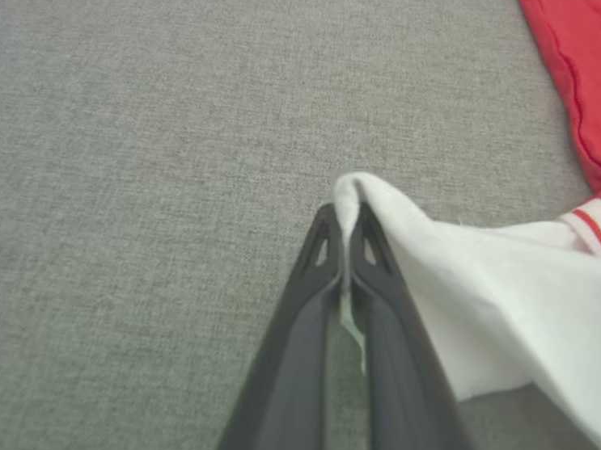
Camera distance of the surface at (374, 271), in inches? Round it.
I'd say 3 inches.
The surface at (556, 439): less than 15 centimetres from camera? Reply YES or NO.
YES
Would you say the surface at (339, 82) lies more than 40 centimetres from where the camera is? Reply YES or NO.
NO
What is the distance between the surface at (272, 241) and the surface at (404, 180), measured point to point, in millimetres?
Roughly 52 millimetres in a straight line.
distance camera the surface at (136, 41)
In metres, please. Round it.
I'd say 0.18 metres.
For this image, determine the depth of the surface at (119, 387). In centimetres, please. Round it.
The depth is 11 centimetres.
